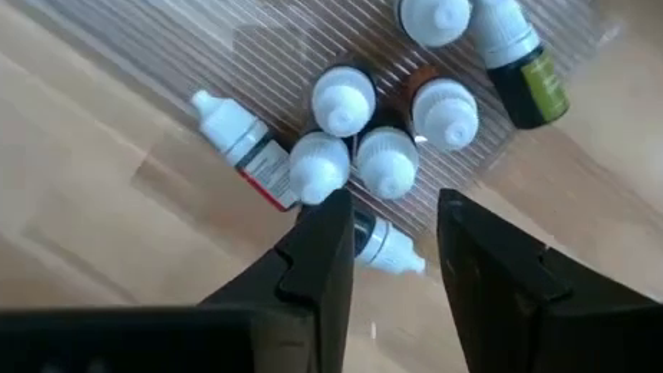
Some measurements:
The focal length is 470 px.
Query: In standard pixel coordinates, does the pale round cap at 345,91 have a smaller x-coordinate than the small bottle at 237,132?
Result: no
Query: If a person described the tiny bottle at 386,149 as being to the left of the small bottle at 237,132 here, did they get it right?
Result: no
Query: If pixels are streamed from the bottom row upward, does the pale round cap at 345,91 arrive after the tiny bottle at 386,149?
Result: yes
